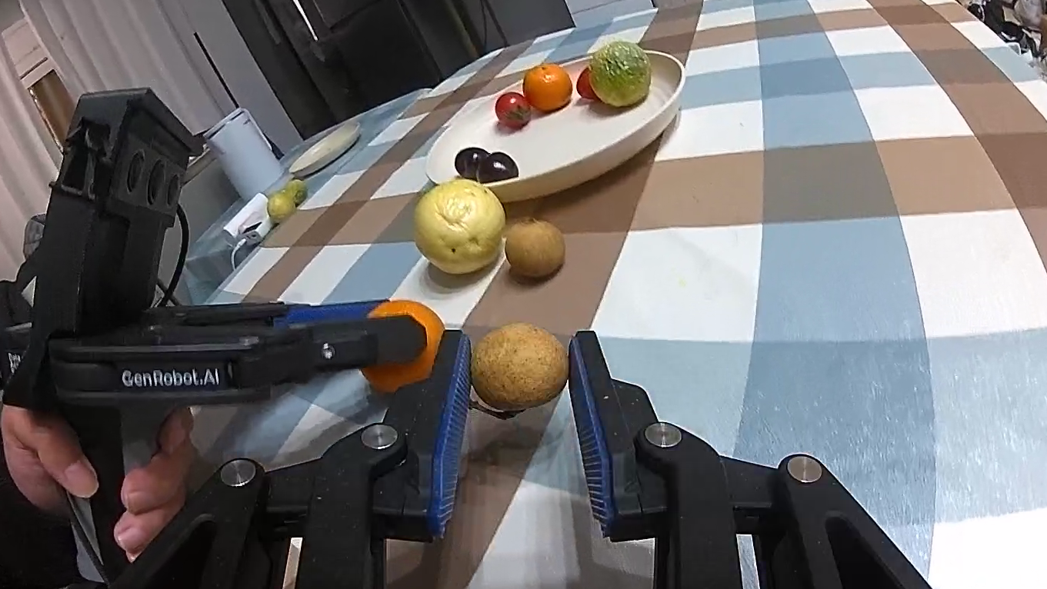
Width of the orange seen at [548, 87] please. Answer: It measures about 4.0 centimetres.
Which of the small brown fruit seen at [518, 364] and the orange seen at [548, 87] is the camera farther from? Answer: Probably the orange.
